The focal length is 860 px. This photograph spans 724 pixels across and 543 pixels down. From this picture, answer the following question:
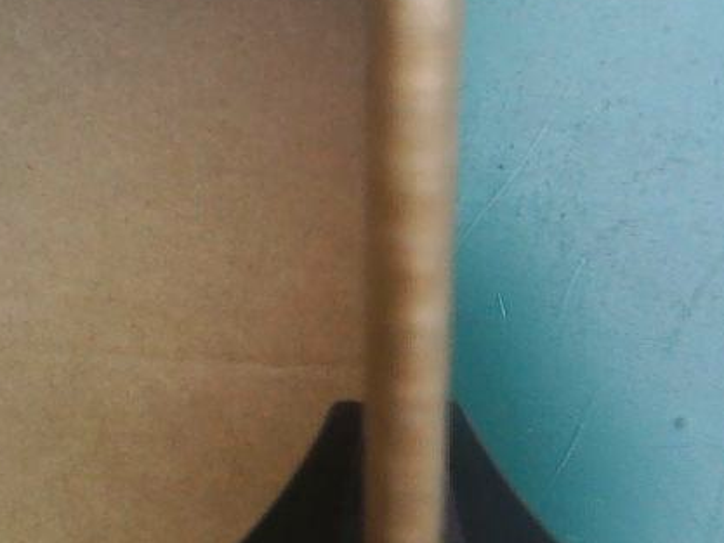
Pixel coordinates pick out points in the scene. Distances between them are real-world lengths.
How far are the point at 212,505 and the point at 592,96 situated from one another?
0.236 metres

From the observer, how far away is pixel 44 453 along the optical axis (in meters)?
0.158

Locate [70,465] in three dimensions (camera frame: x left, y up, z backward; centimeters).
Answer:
(5.2, -3.5, -15.9)

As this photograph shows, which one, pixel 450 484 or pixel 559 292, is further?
pixel 559 292

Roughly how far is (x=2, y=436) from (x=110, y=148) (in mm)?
56

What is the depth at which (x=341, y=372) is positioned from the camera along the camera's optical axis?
0.152 meters

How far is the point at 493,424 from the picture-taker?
1.067ft

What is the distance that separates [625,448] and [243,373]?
20.3 cm

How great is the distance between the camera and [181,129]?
14.7cm

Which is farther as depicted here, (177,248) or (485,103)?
(485,103)

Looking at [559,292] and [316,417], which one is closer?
[316,417]

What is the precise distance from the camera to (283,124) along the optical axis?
0.145 m

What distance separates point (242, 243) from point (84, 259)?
1.09 inches

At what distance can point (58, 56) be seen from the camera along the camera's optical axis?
0.145 meters

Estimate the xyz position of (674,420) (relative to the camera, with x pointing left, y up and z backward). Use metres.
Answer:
(-0.113, -0.054, -0.310)

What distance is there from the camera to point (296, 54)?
0.142 meters

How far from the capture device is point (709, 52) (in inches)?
12.73

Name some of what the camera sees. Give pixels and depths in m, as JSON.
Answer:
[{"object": "teal-green cover", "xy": [702, 212], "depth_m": 0.317}, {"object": "box", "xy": [94, 212], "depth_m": 0.150}]
